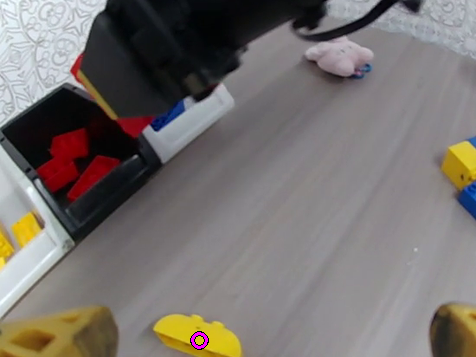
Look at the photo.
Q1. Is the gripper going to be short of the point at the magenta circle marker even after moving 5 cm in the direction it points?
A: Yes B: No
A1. A

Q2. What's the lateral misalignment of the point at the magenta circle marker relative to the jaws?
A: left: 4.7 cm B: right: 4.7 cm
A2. A

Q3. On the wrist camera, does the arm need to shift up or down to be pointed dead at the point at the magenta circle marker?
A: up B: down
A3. B

